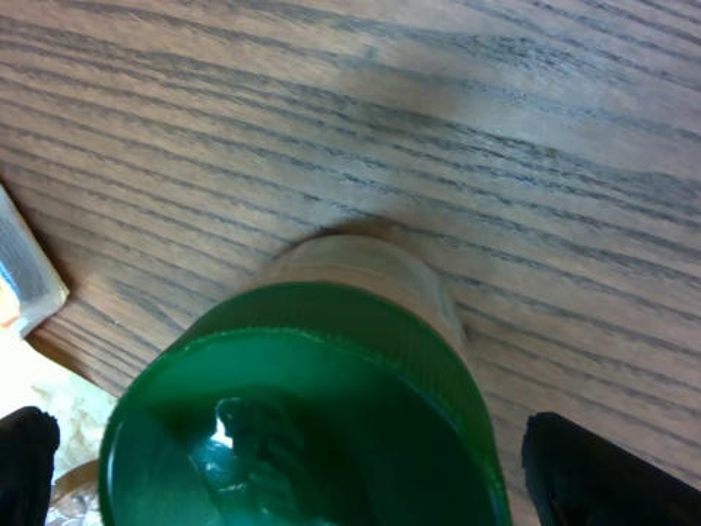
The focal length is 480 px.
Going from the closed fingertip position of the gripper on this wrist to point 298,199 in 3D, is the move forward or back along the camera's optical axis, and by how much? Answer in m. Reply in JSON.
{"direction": "forward", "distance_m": 0.052}

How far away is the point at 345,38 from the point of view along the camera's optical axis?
136 mm

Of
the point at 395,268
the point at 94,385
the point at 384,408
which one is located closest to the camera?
the point at 384,408

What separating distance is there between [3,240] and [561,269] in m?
0.173

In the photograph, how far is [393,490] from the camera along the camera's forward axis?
68 millimetres

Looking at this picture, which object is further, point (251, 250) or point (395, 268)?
point (251, 250)

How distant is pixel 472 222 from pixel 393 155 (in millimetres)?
30

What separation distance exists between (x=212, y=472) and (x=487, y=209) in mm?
104

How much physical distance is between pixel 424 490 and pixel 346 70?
0.369 feet

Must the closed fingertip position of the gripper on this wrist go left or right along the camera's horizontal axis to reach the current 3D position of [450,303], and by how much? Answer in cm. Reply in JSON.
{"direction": "right", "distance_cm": 4.0}

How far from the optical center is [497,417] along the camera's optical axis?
15.3cm

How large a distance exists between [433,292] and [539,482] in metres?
0.055

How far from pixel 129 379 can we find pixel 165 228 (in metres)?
0.060

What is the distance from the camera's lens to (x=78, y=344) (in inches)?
6.62

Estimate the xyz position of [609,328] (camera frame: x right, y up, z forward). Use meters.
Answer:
(0.074, -0.019, 0.144)

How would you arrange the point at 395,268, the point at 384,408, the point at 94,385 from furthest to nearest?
the point at 94,385 → the point at 395,268 → the point at 384,408

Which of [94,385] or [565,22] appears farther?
[94,385]

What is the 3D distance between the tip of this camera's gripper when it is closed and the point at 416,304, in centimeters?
3.7

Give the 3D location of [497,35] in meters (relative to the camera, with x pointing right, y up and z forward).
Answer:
(0.039, 0.061, 0.131)

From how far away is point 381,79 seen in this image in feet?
0.449

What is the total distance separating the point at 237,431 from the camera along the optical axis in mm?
69

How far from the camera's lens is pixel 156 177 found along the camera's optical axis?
0.495 feet

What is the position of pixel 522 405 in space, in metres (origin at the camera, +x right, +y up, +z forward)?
(0.052, -0.044, 0.151)

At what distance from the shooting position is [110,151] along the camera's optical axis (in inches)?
5.95

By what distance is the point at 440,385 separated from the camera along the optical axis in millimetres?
70

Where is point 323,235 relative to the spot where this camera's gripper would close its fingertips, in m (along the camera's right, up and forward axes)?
(0.002, 0.043, 0.053)
